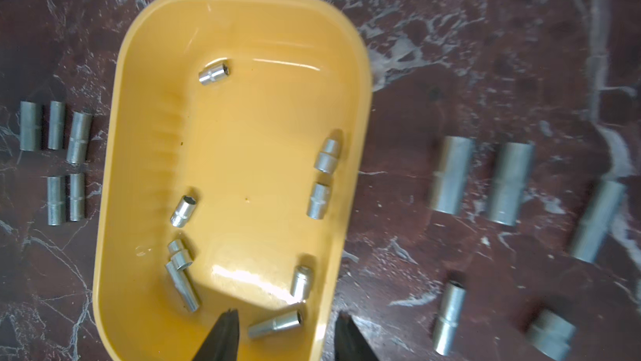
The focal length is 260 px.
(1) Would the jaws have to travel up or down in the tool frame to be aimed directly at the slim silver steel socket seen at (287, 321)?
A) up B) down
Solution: B
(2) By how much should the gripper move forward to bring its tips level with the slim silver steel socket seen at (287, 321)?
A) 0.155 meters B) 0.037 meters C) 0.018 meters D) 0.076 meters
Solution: D
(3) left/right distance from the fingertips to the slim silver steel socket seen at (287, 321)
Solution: 0.002 meters right
